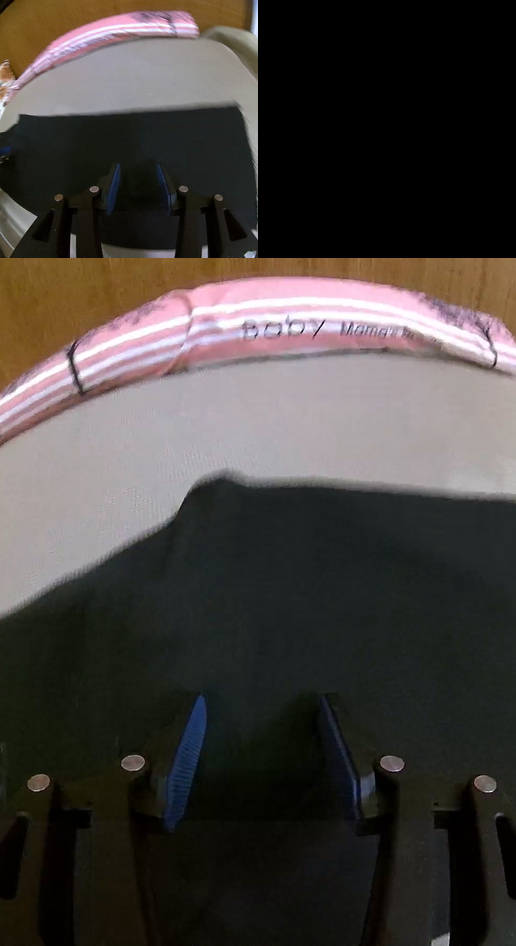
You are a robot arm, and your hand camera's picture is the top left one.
**What distance is there between the point at (140, 153) and the point at (219, 142)? Answer in centimeters.**
About 10.8 cm

**Is the point at (219, 142) less than 7 cm from the camera? (Y/N)**
N

**What's nearer the camera in this picture, the point at (140, 153) or the point at (89, 74)?**
The point at (140, 153)

**How far from the point at (103, 205) is the point at (172, 212)? Answer in centimeters.**
About 4.4 cm

**Please tell me the depth of the point at (181, 129) as seen from the camera. Answer in centimeters.**
About 15.5 cm

**Which of the point at (103, 205) and the point at (154, 61) is the camera farther from?**
The point at (154, 61)

